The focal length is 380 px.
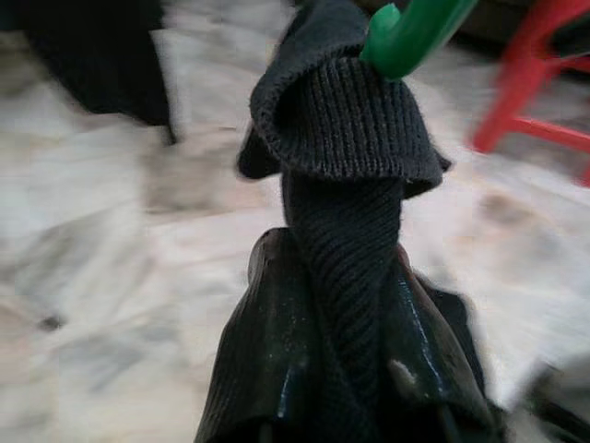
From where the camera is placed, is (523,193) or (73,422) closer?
(73,422)

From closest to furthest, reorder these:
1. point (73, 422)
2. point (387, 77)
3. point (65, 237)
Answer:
point (387, 77), point (73, 422), point (65, 237)

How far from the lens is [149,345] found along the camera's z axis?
0.79 m

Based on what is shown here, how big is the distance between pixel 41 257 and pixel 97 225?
0.464 ft

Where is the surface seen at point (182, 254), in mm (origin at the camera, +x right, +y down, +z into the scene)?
(-273, 77, 871)

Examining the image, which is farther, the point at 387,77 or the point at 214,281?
the point at 214,281

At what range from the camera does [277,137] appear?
0.07 m

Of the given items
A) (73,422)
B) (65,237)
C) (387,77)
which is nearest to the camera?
(387,77)

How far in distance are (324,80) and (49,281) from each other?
98.6 cm

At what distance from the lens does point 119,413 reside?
742 mm

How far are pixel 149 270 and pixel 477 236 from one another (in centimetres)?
78.3

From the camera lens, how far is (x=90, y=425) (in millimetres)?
737

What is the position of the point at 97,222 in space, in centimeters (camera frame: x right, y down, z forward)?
(-50.0, 0.4, 91.5)

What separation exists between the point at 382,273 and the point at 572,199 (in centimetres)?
112.3

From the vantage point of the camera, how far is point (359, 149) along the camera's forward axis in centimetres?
6.2

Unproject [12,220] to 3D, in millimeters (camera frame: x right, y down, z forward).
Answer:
(-719, -3, 924)

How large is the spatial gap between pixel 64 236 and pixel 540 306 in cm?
110.4

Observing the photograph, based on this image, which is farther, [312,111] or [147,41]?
[147,41]

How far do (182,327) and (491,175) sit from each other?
86.7 centimetres

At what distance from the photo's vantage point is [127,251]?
34.50 inches

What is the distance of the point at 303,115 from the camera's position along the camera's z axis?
65 mm

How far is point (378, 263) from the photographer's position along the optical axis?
0.06 metres

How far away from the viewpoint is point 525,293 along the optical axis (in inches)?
32.13
